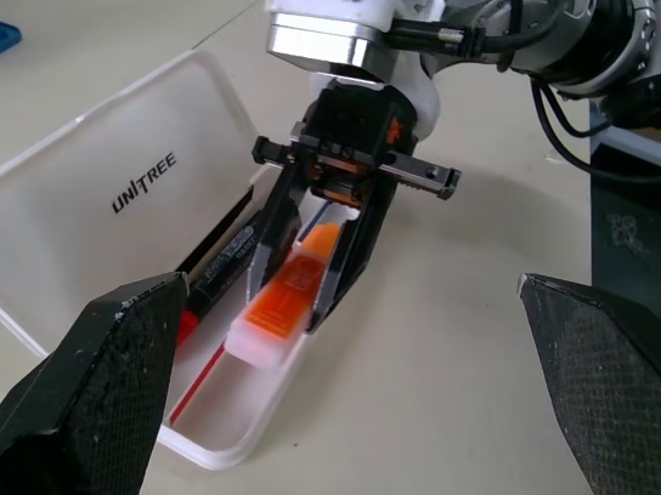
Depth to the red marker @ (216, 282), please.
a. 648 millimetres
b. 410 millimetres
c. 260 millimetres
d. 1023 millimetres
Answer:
c
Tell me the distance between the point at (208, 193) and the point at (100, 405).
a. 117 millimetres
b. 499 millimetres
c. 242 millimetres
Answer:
c
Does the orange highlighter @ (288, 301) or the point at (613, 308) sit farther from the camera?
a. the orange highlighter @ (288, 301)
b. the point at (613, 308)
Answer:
a
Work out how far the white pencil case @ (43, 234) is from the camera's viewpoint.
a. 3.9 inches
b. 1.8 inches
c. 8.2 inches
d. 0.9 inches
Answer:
c
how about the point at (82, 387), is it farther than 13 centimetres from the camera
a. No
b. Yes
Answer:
a
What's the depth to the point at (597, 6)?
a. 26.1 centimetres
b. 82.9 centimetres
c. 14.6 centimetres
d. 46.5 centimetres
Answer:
a
